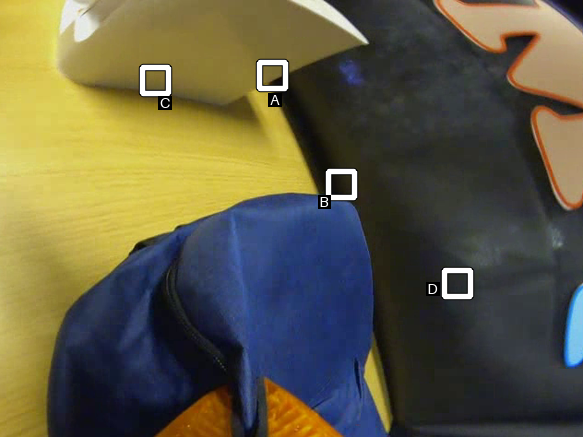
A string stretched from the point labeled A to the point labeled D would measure 39.6 centimetres.
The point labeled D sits 37.7 centimetres from the camera.
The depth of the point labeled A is 31.2 centimetres.
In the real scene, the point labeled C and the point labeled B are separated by 34.0 centimetres, point to point.
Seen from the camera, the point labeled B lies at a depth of 49.0 centimetres.
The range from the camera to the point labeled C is 24.0 centimetres.
